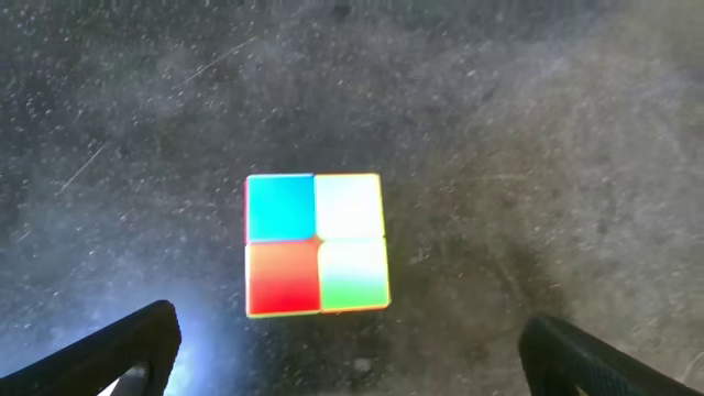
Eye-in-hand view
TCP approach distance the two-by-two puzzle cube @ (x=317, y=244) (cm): 3.2
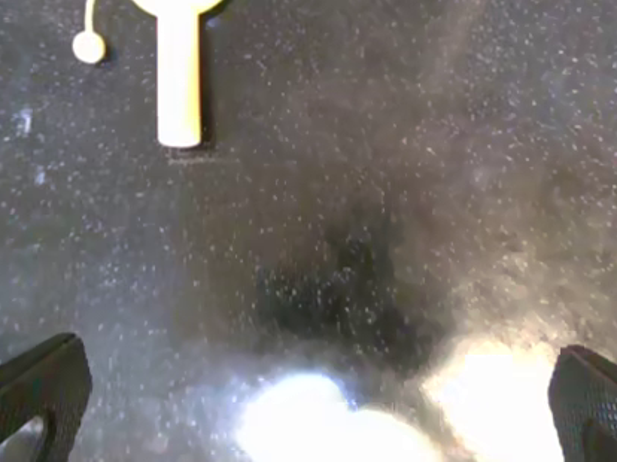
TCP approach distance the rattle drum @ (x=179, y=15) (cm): 12.1
